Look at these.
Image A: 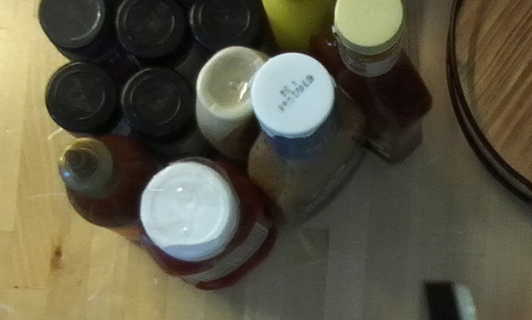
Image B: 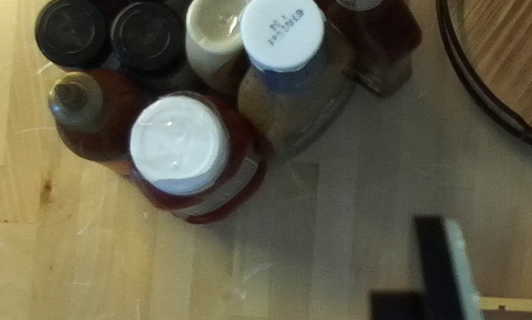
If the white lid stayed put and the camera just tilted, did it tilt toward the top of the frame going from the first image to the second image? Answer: no
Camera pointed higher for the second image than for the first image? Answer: no
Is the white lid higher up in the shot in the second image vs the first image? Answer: yes
